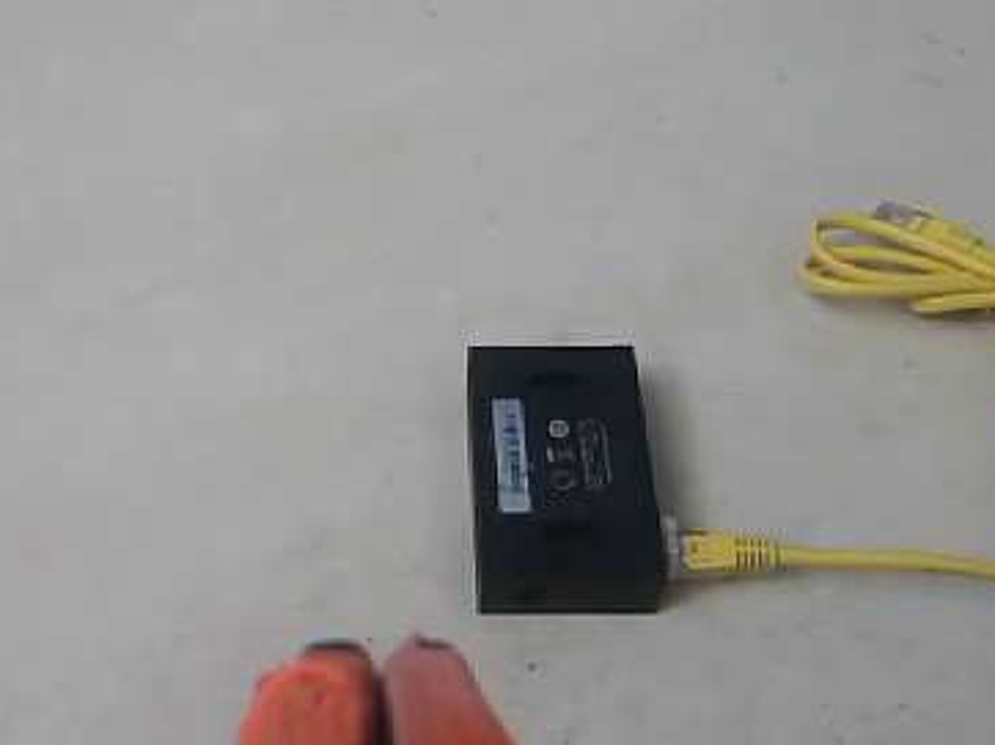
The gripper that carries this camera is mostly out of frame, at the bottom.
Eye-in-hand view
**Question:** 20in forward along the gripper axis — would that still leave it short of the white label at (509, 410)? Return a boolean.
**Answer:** false

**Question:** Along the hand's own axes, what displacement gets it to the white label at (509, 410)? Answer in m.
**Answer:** 0.042m right, 0.084m down and 0.287m forward

